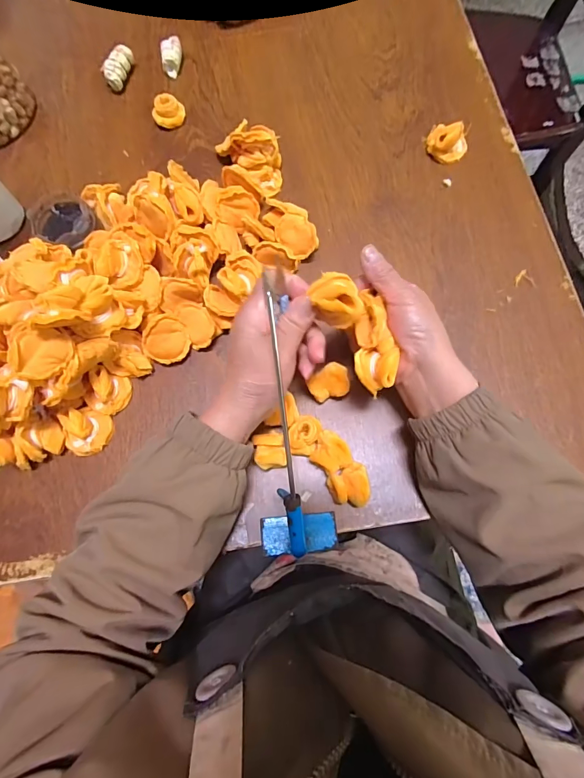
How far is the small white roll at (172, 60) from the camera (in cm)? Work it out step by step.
Endpoints: (169, 36), (174, 79)
Real size ≈ 5.7 cm
Size in pixels = √((174 - 169)² + (79 - 36)²) = 43 px
Focal length ≈ 390 px
Distance = focal length · real size / size in pixels = 390 · 5.7 / 43 = 51.7 cm
